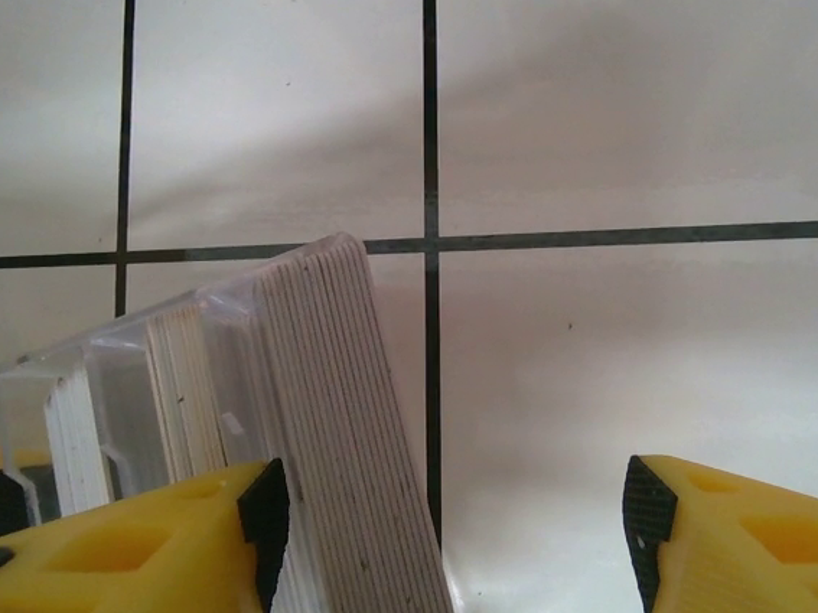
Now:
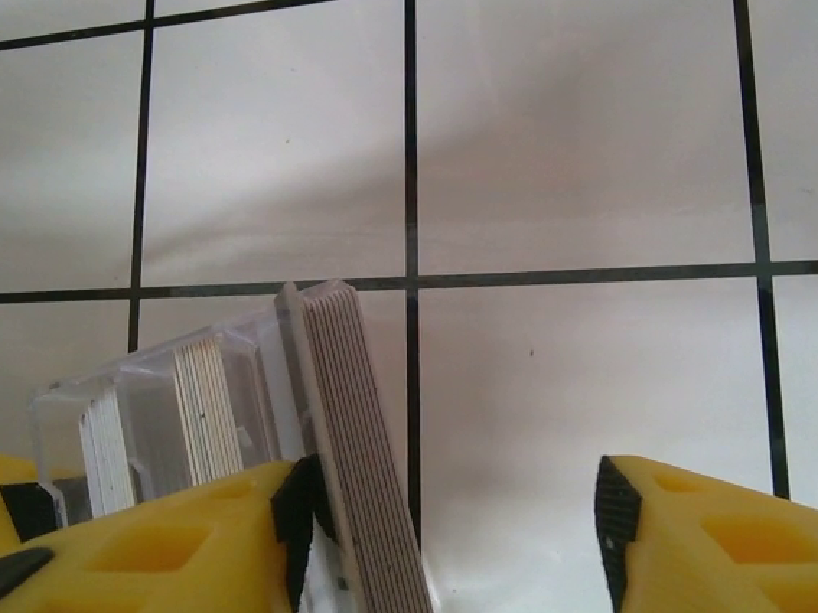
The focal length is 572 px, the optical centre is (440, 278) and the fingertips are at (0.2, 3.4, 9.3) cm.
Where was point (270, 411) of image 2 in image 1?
[267, 393]
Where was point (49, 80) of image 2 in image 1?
[18, 19]
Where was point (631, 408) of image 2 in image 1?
[688, 388]
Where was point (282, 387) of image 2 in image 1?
[277, 364]
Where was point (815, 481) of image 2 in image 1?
out of view
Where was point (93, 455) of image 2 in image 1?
[60, 442]
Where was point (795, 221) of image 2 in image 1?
out of view
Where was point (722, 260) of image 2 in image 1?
[800, 217]
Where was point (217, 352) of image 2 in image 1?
[197, 324]
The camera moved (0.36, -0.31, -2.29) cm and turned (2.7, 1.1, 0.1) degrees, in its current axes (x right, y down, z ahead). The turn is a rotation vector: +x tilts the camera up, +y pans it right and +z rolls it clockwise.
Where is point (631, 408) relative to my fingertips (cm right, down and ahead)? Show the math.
In image 1: (688, 388)
Lens distortion: small
Corrected for the turn = (688, 388) rotated by (-2.7, -1.1, -0.1) degrees = (678, 415)
Disparity in x = 678 - 631 = 47 px
Pixels from centre = 678 - 440 = 238 px
Depth = (focal length * move right - pixels from centre * move ahead) / disparity = (572 * 0.36 - 238 * (-2.29)) / 47 = (205.92 - (-545.02)) / 47 = 750.94 / 47 = 16.0 cm
Right of the camera = (x - centre x) * depth / focal length = (631 - 440) * 16.0 / 572 = 5.3 cm
Down from the camera = (y - centre y) * depth / focal length = (408 - 278) * 16.0 / 572 = 3.6 cm
Offset = (right, down, depth) - fingertips = (5.3, 3.6, 16.0) - (0.2, 3.4, 9.3) = (5.1, 0.2, 6.7) cm
Between the fingers? no
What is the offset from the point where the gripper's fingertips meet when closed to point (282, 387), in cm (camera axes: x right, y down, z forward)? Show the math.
In image 1: (277, 364)
Lens distortion: small
Corrected for the turn = (277, 364) rotated by (-2.7, -1.1, -0.1) degrees = (264, 393)
Disparity in x = 264 - 282 = -18 px
Pixels from centre = 264 - 440 = -176 px
Depth = (focal length * move right - pixels from centre * move ahead) / disparity = (572 * 0.36 - (-176) * (-2.29)) / (-18) = (205.92 - 403.04) / (-18) = -197.12 / (-18) = 11.0 cm
Right of the camera = (x - centre x) * depth / focal length = (282 - 440) * 11.0 / 572 = -3.0 cm
Down from the camera = (y - centre y) * depth / focal length = (387 - 278) * 11.0 / 572 = 2.1 cm
Offset = (right, down, depth) - fingertips = (-3.0, 2.1, 11.0) - (0.2, 3.4, 9.3) = (-3.2, -1.3, 1.7) cm
Between the fingers? no
